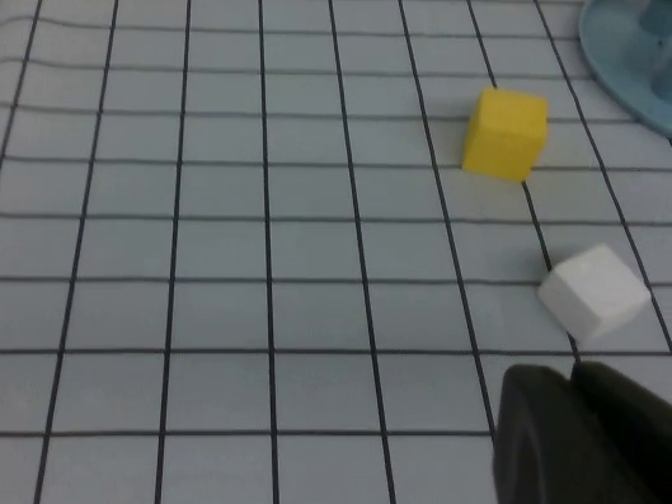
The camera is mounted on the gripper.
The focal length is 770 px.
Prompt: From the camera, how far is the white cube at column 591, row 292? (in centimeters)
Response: 38.5 cm.

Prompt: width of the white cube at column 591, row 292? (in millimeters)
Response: 44 mm.

